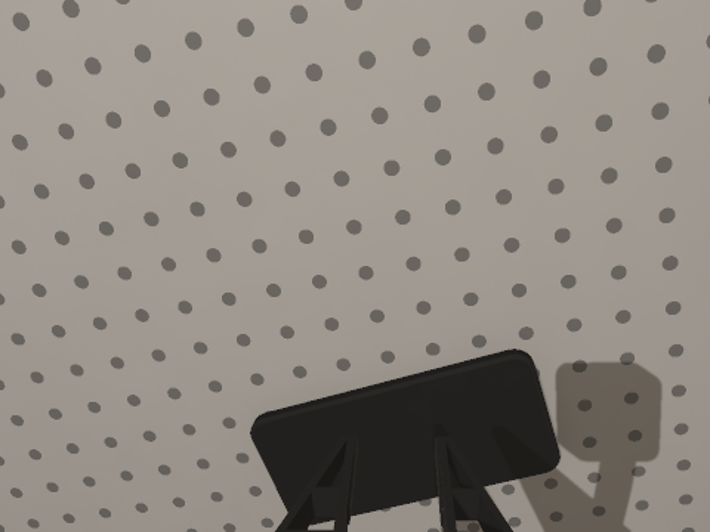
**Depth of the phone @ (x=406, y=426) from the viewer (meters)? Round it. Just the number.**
0.28

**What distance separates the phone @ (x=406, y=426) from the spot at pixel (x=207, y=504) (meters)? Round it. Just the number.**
0.12

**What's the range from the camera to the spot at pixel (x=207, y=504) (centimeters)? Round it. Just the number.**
32

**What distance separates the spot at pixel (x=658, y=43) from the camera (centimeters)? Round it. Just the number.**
21

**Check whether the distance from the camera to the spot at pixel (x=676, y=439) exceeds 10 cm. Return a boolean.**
True

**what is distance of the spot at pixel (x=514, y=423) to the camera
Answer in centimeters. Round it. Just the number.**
27

